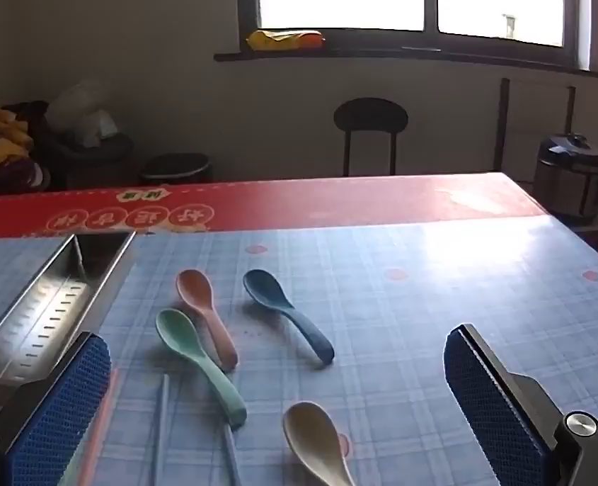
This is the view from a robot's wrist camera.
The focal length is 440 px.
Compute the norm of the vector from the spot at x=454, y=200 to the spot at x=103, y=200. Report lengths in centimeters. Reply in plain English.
About 61.7 cm.
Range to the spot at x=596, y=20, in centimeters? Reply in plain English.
131.5 cm, roughly.
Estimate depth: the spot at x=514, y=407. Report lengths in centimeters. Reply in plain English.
It's 7.6 cm away.
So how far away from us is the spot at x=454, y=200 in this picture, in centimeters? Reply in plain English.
Estimated at 70.4 cm.
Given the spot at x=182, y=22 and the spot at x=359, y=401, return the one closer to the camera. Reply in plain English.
The nearer one is the spot at x=359, y=401.
